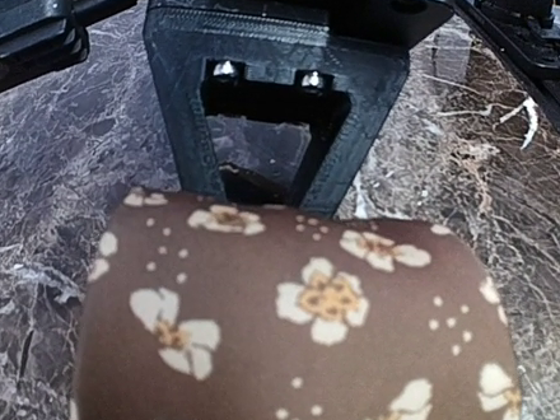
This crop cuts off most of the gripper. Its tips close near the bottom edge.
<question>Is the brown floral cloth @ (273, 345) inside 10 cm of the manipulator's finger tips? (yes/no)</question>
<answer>Yes</answer>
